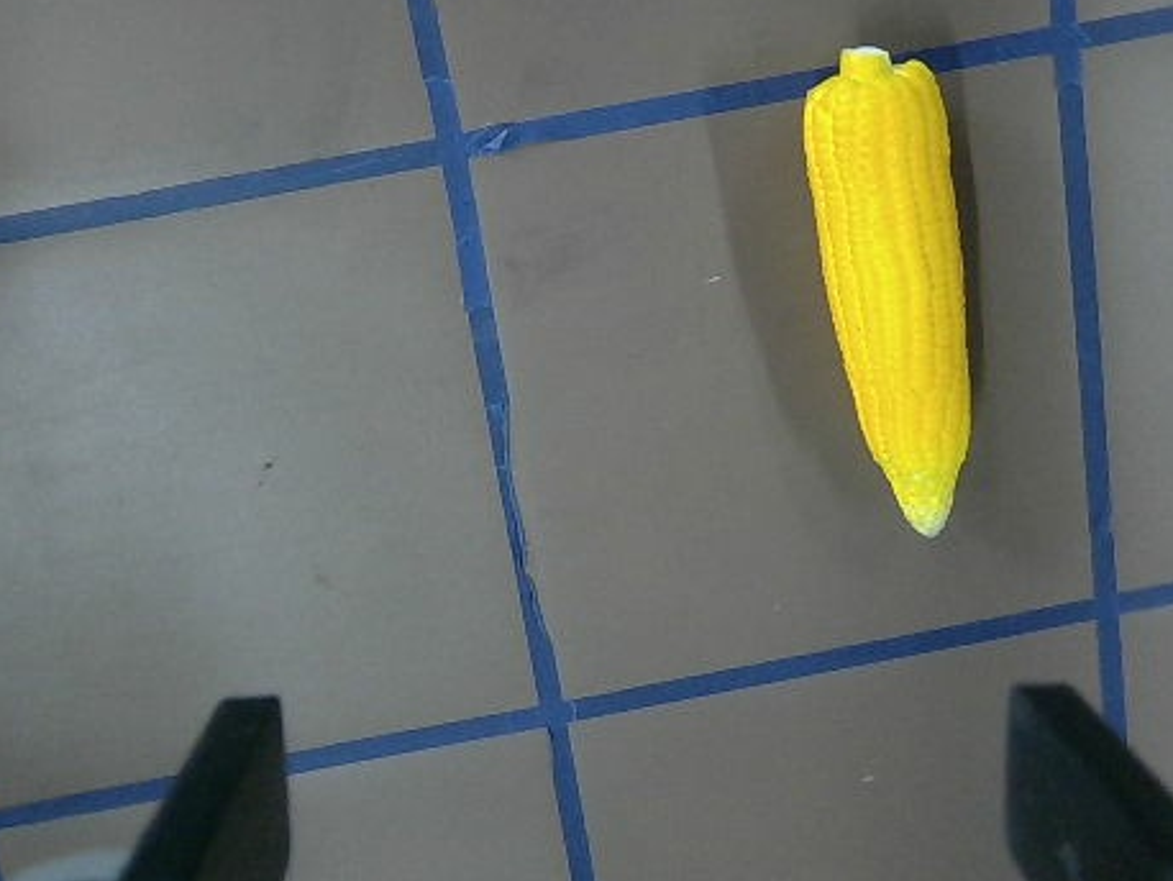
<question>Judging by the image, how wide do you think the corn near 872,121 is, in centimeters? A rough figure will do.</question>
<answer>5 cm</answer>
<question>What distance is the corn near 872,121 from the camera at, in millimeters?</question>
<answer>413 mm</answer>
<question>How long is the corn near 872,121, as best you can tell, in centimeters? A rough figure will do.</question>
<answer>19 cm</answer>
